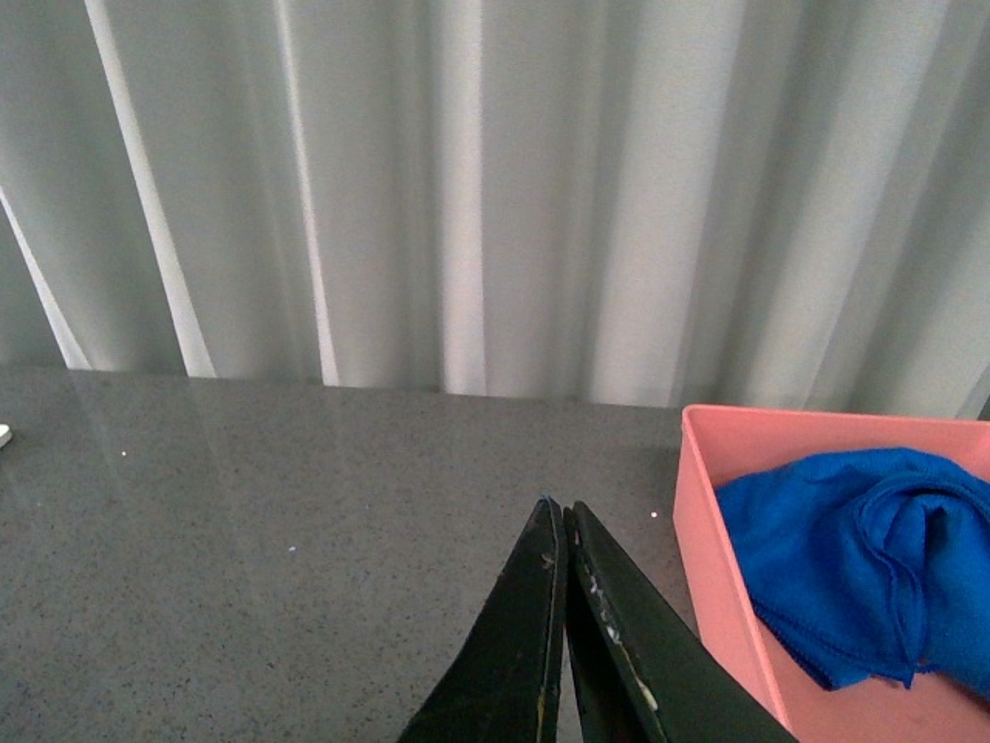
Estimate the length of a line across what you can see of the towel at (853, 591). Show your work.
Physical size ≈ 16.3 cm
Endpoints: (853, 451), (853, 681)
Apparent size = 681 - 451 = 230 px
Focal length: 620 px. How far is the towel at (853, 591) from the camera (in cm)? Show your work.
Depth = focal length · physical size / apparent size = 620 · 16.3 / 230 = 43.9 cm
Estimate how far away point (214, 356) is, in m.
0.70
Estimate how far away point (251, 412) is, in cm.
65.9
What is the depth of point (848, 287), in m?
0.58
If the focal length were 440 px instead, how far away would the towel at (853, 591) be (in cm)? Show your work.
Depth = focal length · physical size / apparent size = 440 · 16.3 / 230 = 31.2 cm
